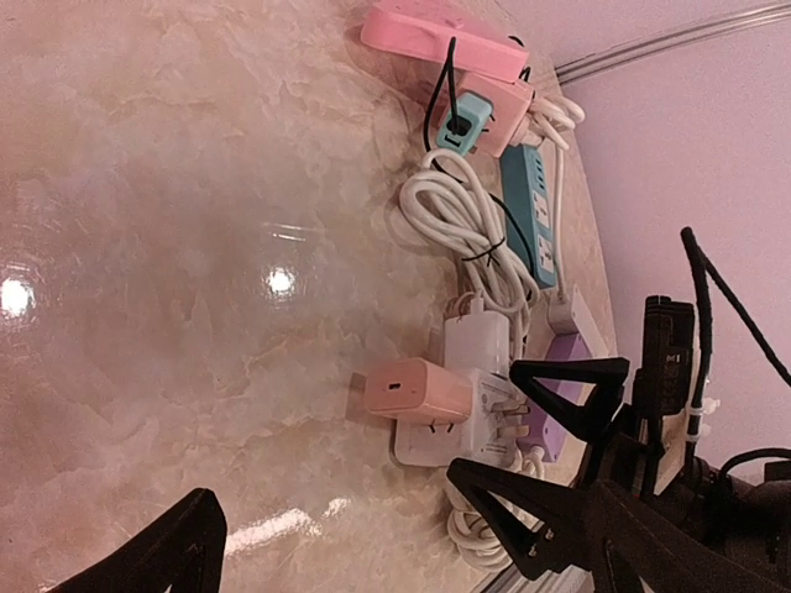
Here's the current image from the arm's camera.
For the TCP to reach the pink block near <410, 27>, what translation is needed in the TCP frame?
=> right by 0.4 in, then up by 5.5 in, then forward by 10.3 in
